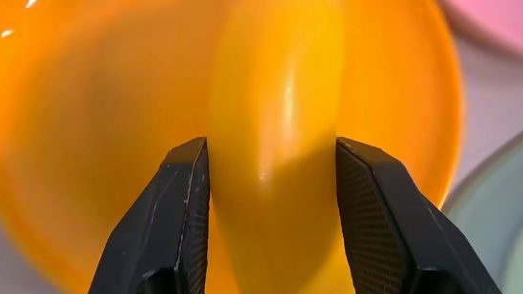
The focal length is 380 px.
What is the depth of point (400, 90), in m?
0.178
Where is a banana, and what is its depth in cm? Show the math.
Position in the image: (274, 108)
Edge pixels: (208, 144), (334, 141)
Span in pixels = √((334 − 208)² + (144 − 141)²) = 126 px
True span ≈ 3.3 cm
Distance = focal length × true span ÷ span in pixels = 380 × 3.3 ÷ 126 = 10.0 cm
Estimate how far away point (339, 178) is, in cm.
9.6
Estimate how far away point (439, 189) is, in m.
0.168
